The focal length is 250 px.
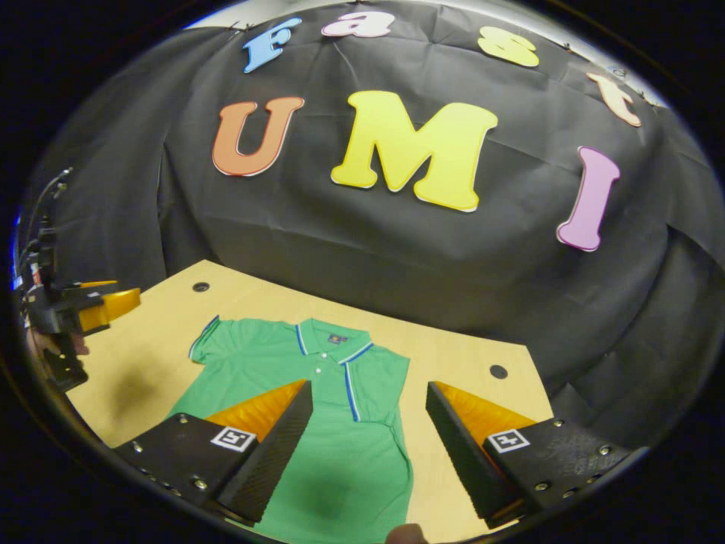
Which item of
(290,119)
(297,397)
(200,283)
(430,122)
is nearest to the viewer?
(297,397)

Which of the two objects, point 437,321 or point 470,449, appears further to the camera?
point 437,321

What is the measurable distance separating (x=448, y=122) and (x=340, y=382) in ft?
2.202

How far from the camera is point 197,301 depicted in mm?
550

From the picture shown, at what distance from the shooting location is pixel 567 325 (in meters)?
0.513

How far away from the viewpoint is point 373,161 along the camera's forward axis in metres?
0.508

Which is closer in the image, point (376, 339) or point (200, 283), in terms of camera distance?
point (376, 339)

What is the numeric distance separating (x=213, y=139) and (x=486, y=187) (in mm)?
812

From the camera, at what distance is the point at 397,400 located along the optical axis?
38.8cm

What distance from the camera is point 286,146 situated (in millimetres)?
529

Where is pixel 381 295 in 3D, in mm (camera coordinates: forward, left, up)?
(653, -50, -73)

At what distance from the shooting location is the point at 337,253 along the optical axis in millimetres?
625

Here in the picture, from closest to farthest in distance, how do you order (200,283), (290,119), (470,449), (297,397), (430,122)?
(470,449) → (297,397) → (430,122) → (290,119) → (200,283)

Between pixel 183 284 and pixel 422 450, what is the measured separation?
0.797 metres

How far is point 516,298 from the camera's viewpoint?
0.547 m

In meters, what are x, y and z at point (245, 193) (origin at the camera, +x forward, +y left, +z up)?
(0.606, 0.338, 0.257)

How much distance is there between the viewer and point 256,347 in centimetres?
45.1

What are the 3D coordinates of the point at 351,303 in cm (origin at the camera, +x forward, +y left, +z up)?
(69.2, 3.2, -10.3)

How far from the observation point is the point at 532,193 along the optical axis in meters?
0.427

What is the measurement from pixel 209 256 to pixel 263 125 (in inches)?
21.00

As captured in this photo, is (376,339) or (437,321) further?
(437,321)

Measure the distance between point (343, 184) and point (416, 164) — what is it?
0.597 feet

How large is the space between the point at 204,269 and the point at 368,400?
2.350 ft
